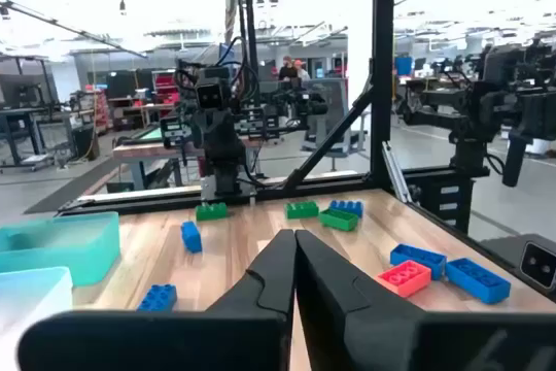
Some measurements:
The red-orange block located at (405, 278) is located 13.1 inches from the end effector's fingertips.
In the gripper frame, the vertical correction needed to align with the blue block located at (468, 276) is 6.8 inches down.
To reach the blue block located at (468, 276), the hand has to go right.
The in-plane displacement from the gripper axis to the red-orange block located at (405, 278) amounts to 5.9 inches right and 7.0 inches down.
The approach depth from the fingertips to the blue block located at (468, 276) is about 9.1 inches.
